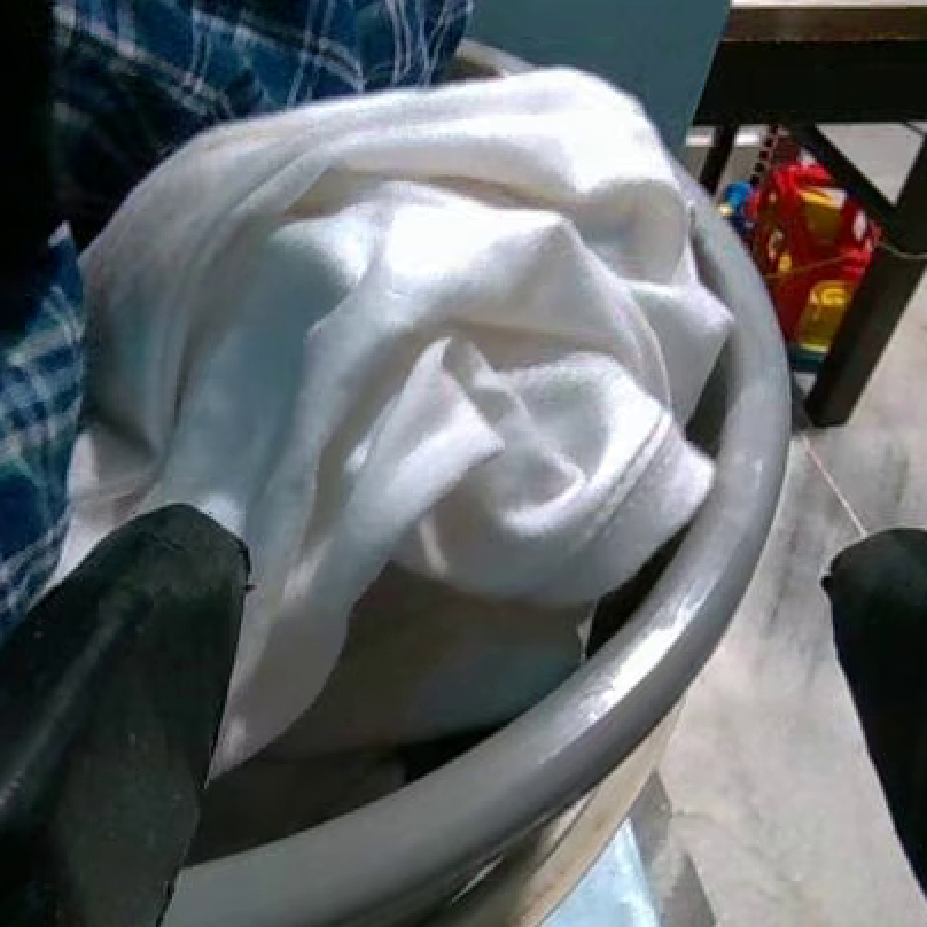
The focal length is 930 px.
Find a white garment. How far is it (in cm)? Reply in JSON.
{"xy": [421, 322], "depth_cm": 13.4}
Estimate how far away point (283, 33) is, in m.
0.183
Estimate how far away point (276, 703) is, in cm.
14.2
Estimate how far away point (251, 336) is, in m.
0.142
